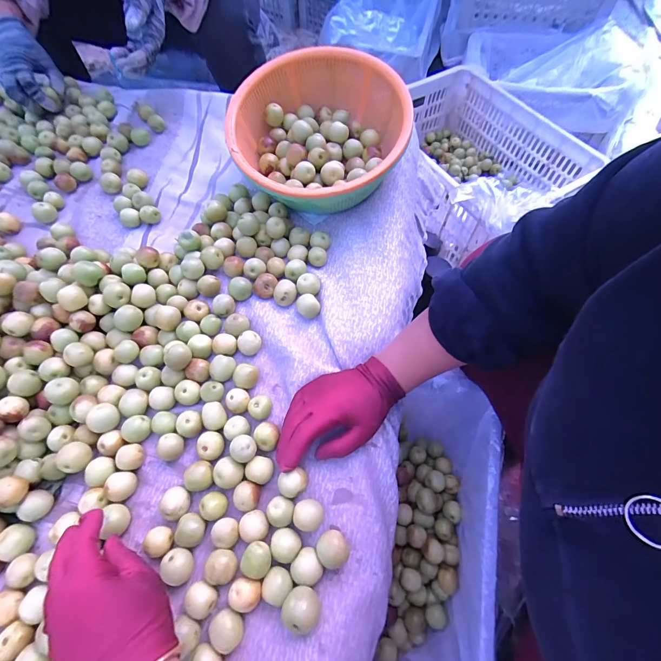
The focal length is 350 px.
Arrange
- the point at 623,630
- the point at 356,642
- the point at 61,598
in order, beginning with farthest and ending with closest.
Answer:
the point at 356,642
the point at 61,598
the point at 623,630

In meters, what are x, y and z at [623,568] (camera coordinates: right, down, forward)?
(0.160, 0.130, 0.192)

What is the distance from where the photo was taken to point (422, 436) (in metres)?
0.656

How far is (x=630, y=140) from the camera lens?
1.701m

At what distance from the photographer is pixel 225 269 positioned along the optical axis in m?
0.498

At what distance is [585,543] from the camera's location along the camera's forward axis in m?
0.208

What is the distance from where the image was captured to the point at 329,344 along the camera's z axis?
17.61 inches

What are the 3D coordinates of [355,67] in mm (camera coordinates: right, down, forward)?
(38, -398, 533)

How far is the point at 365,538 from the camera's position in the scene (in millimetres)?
359

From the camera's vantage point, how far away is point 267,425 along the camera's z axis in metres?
0.393

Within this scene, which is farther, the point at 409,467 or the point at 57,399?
the point at 409,467

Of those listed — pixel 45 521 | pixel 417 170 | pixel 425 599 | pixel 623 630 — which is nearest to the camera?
pixel 623 630

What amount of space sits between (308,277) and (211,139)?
380 mm

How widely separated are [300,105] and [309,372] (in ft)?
1.533

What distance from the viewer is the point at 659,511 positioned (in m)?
0.189

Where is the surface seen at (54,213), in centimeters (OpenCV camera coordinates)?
(-44.6, -18.9, 56.9)

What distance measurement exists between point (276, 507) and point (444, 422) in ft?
1.143

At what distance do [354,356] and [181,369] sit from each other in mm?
210

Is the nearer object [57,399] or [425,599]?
[57,399]

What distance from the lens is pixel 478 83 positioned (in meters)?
1.020

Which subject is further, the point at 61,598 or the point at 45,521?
the point at 45,521

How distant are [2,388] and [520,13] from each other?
6.574 ft

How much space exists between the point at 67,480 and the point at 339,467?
308 millimetres
